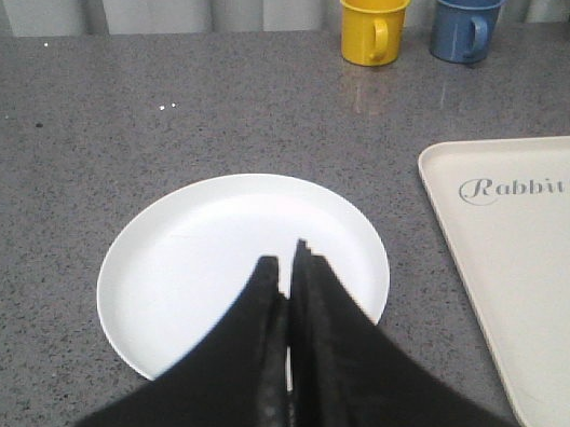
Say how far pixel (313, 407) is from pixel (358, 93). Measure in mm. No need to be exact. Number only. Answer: 495
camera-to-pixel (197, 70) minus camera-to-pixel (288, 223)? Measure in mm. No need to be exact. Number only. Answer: 191
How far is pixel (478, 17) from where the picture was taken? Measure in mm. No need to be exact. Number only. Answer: 552
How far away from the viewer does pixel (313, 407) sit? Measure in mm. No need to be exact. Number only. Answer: 80
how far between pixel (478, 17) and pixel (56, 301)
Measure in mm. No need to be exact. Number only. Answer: 486
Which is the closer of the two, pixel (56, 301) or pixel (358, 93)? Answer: pixel (56, 301)
